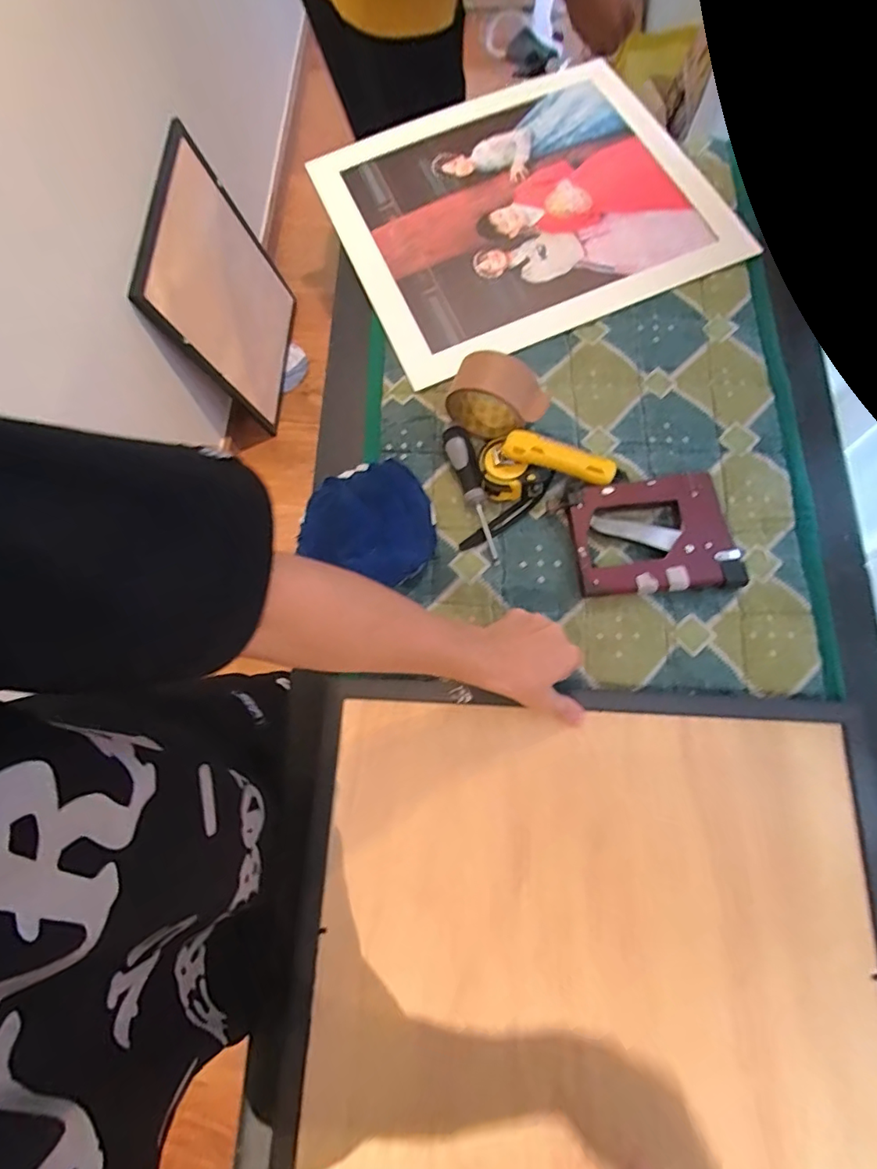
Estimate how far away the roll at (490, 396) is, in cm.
59.0
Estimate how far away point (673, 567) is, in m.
0.551
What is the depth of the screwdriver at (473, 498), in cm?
58.7
